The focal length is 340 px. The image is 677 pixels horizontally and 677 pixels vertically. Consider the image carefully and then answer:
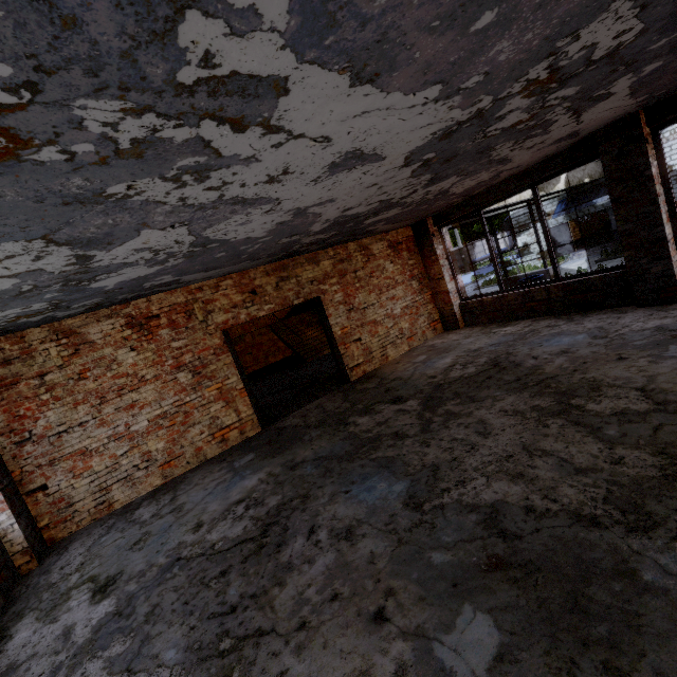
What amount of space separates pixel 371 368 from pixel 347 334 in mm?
1100

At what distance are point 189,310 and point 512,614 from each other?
6.26 metres

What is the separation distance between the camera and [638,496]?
2.45 metres

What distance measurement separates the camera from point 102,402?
562cm

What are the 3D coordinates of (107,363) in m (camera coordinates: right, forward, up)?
(-3.89, 5.70, -0.42)

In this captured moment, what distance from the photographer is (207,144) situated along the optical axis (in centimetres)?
203

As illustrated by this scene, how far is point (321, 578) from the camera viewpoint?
274cm

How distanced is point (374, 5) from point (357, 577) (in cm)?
349

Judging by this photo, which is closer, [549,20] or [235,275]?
[549,20]

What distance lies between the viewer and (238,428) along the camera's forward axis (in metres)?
6.75

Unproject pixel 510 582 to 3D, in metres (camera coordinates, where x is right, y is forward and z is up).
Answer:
(1.10, 2.18, -1.57)

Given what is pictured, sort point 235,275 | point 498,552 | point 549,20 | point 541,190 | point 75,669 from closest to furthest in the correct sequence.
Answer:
point 549,20 → point 498,552 → point 75,669 → point 235,275 → point 541,190

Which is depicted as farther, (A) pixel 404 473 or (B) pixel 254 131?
(A) pixel 404 473

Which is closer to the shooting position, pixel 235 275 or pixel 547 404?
pixel 547 404

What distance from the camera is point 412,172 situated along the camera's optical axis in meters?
4.25

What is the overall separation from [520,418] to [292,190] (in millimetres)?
3608

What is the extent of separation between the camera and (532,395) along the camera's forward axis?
444 centimetres

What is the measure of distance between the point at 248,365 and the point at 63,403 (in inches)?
418

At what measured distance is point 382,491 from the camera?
11.7 feet

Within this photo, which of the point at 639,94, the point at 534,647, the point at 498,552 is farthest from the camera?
the point at 639,94

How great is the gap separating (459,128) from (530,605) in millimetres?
3848

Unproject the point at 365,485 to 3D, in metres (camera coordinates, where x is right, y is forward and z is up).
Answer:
(0.30, 3.79, -1.64)

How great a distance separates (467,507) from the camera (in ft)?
9.62
